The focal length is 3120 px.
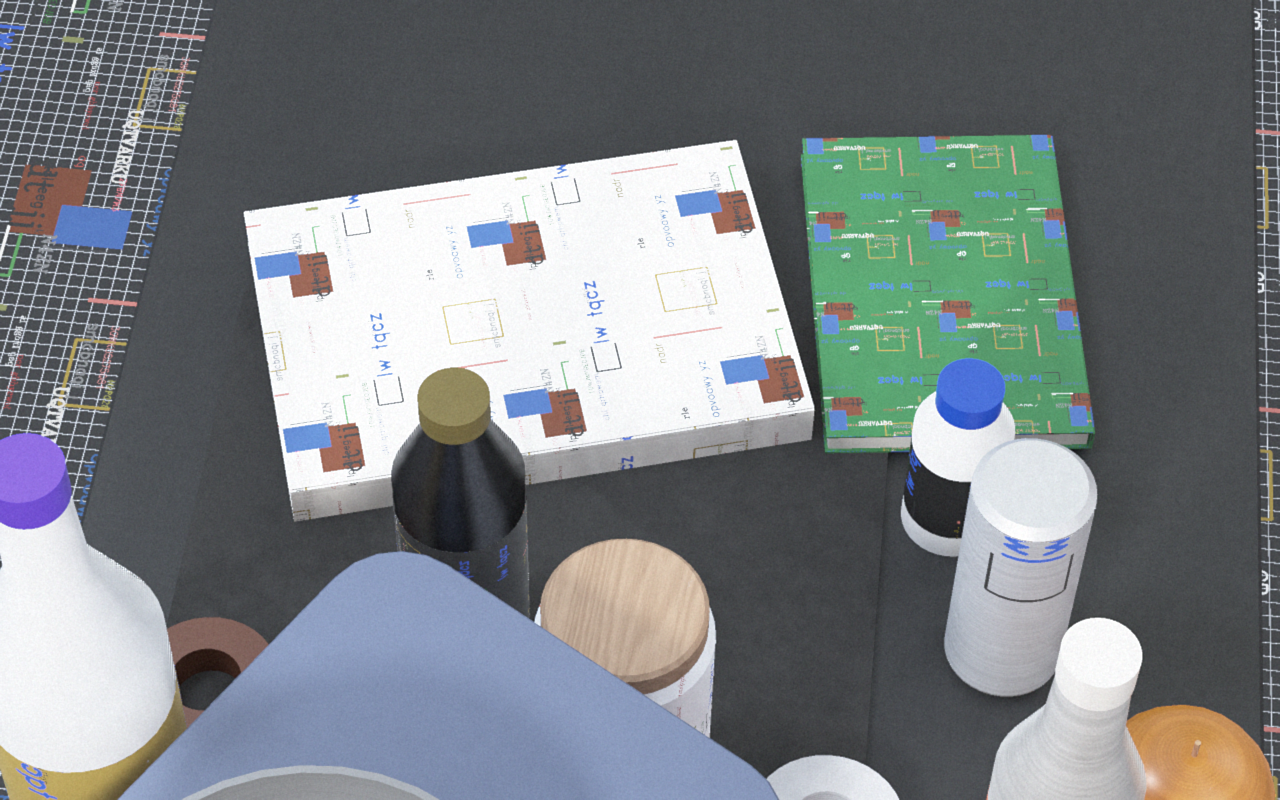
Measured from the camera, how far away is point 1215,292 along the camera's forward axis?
1547 mm

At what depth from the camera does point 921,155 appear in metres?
1.576

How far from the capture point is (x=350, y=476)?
1441 mm

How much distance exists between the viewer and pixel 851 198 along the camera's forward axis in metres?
1.559

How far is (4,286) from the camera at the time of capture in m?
2.669

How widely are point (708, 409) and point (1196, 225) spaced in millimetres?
285

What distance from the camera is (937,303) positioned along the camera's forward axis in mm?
1520

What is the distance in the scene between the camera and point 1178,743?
4.303 feet

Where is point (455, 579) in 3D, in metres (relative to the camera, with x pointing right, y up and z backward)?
(-0.073, -0.071, -1.232)

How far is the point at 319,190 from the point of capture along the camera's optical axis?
1578mm

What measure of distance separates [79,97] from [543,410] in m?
1.436

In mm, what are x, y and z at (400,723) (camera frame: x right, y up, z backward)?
(-92, -124, -1193)

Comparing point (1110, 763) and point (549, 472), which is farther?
point (549, 472)

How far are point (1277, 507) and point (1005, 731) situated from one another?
120.9 centimetres

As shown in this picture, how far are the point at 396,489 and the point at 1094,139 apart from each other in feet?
1.568

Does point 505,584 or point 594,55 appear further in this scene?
point 594,55

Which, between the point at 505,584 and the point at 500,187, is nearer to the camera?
the point at 505,584
